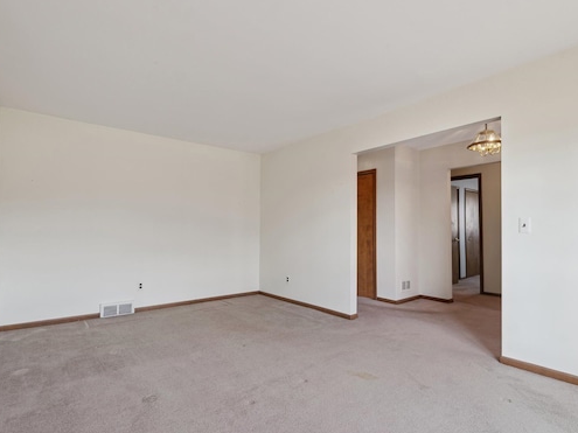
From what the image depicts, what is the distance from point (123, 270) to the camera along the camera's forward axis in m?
4.08

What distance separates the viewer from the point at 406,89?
3.14 meters

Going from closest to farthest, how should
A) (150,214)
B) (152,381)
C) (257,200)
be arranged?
1. (152,381)
2. (150,214)
3. (257,200)

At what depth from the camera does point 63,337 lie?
3.08 meters

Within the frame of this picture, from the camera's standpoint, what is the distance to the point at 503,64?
277 centimetres

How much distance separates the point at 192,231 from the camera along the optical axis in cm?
478

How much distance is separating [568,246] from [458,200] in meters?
5.21

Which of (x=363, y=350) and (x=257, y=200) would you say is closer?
(x=363, y=350)

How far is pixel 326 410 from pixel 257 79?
2674 millimetres

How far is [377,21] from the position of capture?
7.02 ft

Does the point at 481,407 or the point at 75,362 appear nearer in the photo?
the point at 481,407

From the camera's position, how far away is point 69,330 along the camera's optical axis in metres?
3.30

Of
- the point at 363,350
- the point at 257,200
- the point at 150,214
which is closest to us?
the point at 363,350

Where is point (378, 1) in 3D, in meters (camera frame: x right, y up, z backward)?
(0.52, 1.28, -1.96)

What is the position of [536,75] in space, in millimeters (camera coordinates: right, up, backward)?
(1973, 1131, -2736)

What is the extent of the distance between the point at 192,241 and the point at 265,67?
2969mm

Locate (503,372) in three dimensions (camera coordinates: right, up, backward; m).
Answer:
(1.68, -1.24, -2.61)

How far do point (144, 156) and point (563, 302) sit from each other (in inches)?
186

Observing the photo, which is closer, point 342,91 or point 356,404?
point 356,404

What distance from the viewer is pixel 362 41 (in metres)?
2.35

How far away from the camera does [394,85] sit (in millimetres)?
3057

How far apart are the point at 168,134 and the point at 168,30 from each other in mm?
2453

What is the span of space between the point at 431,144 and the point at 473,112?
207 cm
